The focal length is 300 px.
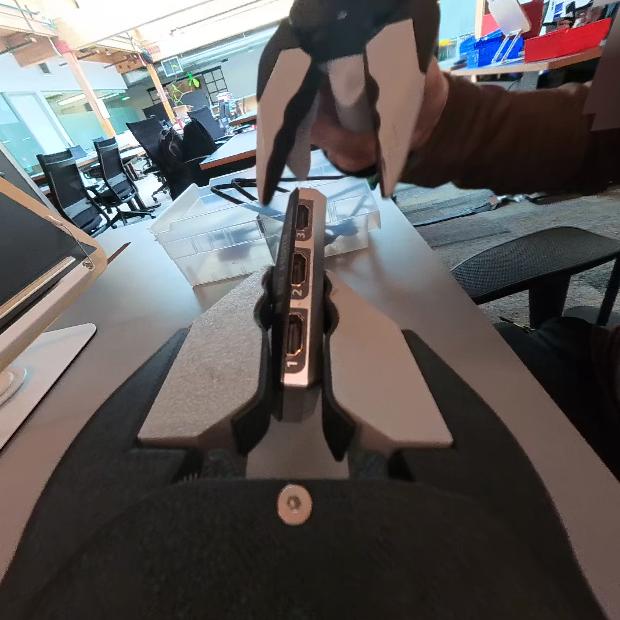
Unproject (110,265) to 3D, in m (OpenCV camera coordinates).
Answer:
(-0.412, -0.094, 0.585)

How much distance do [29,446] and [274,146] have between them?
336 mm

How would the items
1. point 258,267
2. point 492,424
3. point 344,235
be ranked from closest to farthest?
point 492,424 → point 344,235 → point 258,267

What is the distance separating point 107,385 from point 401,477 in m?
0.338

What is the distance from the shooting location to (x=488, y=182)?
31.2 cm

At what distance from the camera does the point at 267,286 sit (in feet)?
0.382

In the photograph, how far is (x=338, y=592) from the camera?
4.3 centimetres

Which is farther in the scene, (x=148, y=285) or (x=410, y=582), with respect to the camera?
(x=148, y=285)

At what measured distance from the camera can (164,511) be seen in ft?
0.162

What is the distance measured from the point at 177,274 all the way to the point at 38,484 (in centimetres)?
31.8

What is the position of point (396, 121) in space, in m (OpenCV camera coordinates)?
(0.040, -0.090, 0.138)

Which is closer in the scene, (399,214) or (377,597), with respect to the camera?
(377,597)

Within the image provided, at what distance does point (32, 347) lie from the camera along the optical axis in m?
0.393

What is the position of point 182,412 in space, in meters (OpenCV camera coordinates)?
(-0.030, 0.023, 0.069)

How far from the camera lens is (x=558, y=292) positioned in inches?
18.15

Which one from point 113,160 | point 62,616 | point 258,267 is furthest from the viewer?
point 113,160

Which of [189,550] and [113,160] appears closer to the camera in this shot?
[189,550]

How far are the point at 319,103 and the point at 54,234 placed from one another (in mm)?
343

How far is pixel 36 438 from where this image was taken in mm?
270

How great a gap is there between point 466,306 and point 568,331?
230mm

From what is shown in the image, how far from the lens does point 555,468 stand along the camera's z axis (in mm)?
173

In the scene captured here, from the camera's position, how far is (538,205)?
6.011 ft

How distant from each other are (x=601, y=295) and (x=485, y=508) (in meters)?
1.570
